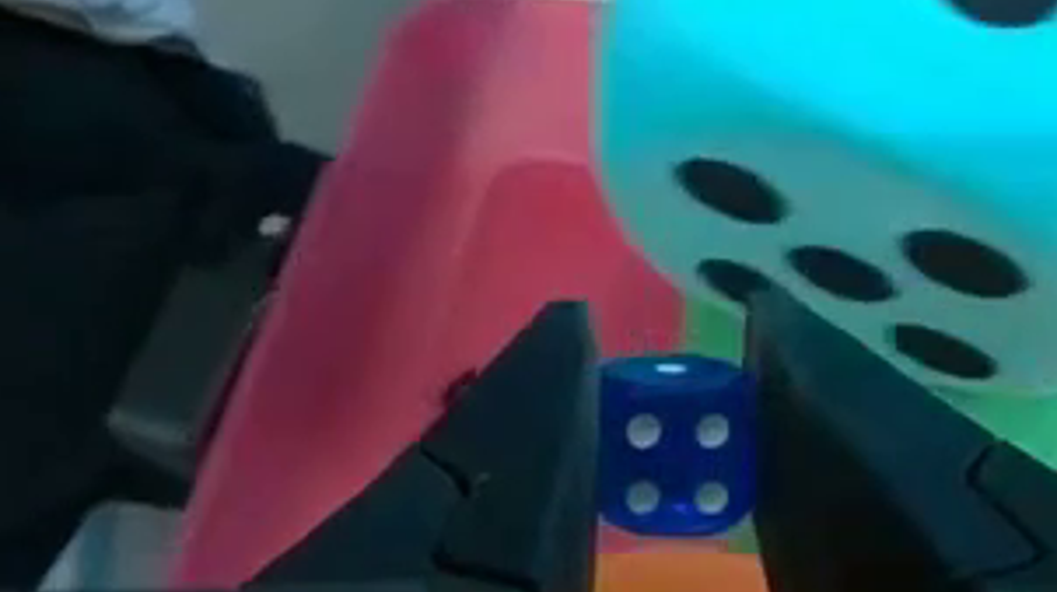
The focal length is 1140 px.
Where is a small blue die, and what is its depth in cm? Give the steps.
Position in the image: (673, 446)
Edges: (677, 359), (677, 537)
Size in pixels = 537 - 359 = 178 px
True size ≈ 1.5 cm
Depth = focal length × true size / size in pixels = 1140 × 1.5 / 178 = 9.6 cm
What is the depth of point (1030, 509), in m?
0.07
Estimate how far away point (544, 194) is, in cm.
32.1
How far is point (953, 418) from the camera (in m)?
0.08
